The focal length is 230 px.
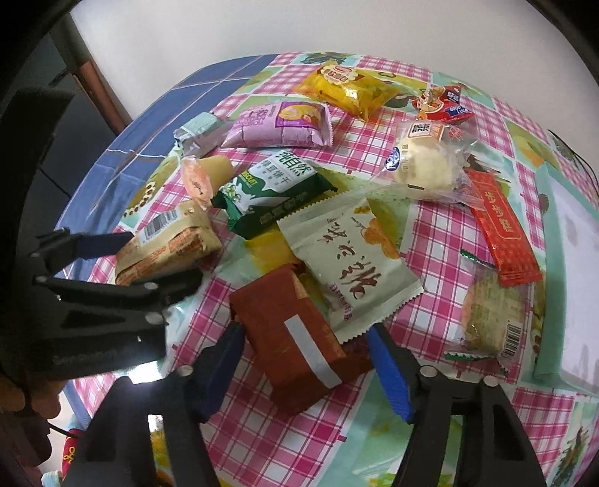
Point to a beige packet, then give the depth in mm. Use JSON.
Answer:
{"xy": [348, 262], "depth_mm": 131}

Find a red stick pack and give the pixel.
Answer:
(502, 232)

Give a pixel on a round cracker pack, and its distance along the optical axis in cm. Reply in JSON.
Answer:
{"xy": [487, 315], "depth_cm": 10.5}

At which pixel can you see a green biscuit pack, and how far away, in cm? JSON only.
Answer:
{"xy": [270, 191], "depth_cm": 15.0}

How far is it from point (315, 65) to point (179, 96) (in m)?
0.292

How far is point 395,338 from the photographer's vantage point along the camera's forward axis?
0.419ft

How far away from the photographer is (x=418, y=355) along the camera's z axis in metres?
0.121

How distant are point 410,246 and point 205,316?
0.153 m

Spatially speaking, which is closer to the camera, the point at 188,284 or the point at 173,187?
the point at 188,284

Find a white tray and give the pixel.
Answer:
(577, 270)

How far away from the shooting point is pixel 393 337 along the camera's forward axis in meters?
0.128

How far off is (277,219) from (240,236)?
0.031 meters

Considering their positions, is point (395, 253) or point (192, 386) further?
point (395, 253)

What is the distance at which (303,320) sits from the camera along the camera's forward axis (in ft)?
0.371

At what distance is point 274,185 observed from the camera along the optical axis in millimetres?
152

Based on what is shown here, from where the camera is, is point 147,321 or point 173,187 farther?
point 173,187

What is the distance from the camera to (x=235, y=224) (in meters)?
0.156

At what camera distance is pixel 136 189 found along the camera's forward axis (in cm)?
22.5

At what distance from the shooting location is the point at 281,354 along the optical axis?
0.107 meters

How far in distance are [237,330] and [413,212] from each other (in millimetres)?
148

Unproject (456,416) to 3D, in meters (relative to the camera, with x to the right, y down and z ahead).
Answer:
(0.098, 0.098, 0.099)

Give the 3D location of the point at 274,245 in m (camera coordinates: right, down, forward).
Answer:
(-0.021, -0.013, 0.164)
